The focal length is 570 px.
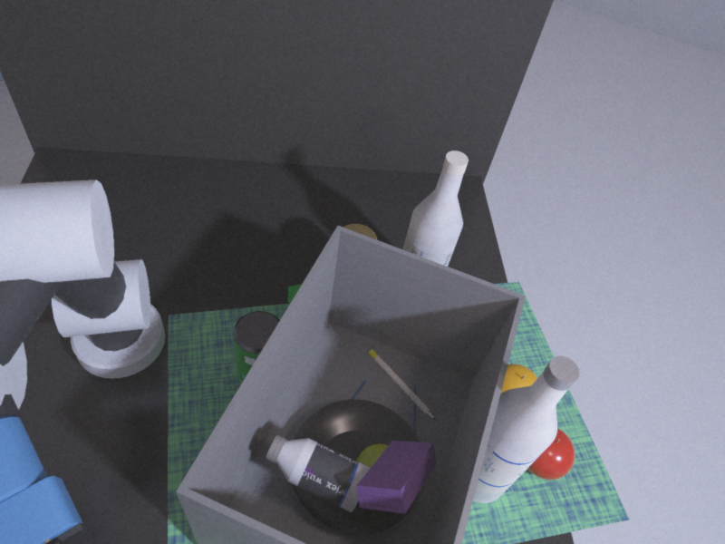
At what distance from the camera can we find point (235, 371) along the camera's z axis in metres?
0.847

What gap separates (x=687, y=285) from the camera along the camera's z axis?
203.3 cm

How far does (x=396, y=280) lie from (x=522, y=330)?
0.979ft

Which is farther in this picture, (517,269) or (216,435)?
(517,269)

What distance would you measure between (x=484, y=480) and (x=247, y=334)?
0.356 m

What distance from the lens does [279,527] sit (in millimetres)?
716

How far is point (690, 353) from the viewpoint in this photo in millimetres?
1842

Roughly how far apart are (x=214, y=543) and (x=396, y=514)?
0.228m

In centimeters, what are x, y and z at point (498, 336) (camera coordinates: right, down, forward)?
(18.6, 8.8, 77.2)

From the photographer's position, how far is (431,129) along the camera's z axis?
109.9cm

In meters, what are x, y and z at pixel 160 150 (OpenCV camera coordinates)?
(-0.395, -0.239, 1.112)

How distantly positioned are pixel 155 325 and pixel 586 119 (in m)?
2.367

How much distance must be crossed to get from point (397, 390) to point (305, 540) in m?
0.248

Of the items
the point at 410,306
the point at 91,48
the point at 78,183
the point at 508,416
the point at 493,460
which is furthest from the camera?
the point at 91,48

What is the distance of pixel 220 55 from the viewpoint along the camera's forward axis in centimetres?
96.2

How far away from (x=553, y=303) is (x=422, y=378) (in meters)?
1.168

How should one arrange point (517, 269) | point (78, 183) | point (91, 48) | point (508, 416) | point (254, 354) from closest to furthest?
point (78, 183)
point (508, 416)
point (254, 354)
point (91, 48)
point (517, 269)

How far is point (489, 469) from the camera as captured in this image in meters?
0.688

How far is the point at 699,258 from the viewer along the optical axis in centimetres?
212.6

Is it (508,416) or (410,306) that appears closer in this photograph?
(508,416)

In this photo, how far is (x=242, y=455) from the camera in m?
0.689

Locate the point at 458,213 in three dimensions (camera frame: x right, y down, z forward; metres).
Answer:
(0.136, -0.083, 0.808)
